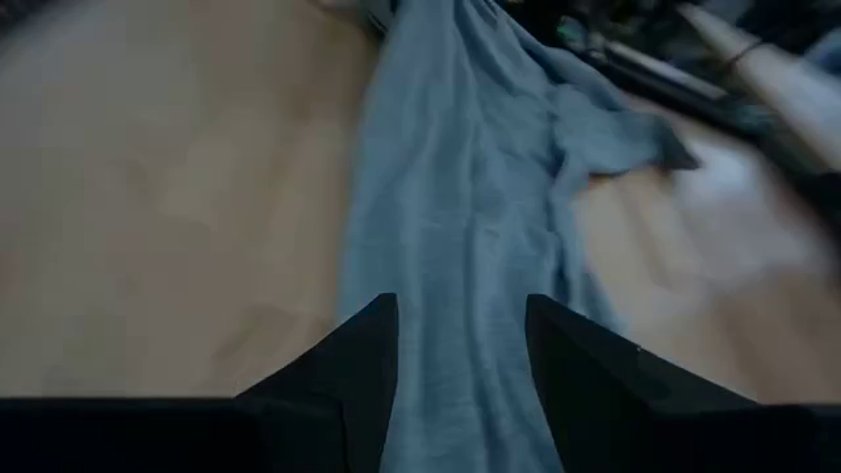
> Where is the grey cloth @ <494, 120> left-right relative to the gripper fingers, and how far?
44 mm to the right, approximately.
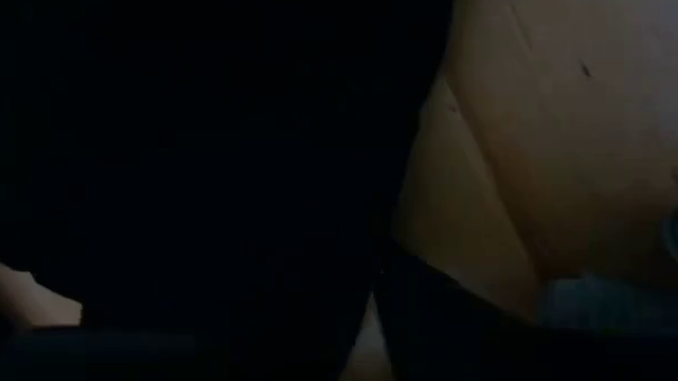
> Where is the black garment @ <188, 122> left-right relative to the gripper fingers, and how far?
56 mm to the left, approximately.
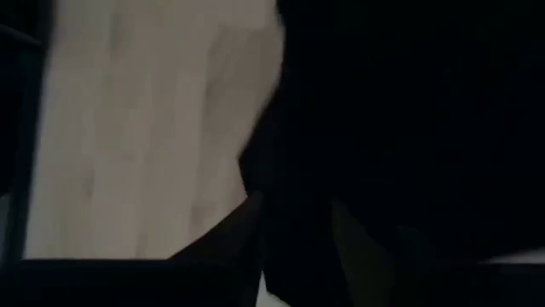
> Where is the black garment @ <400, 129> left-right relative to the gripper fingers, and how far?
96 mm to the right, approximately.
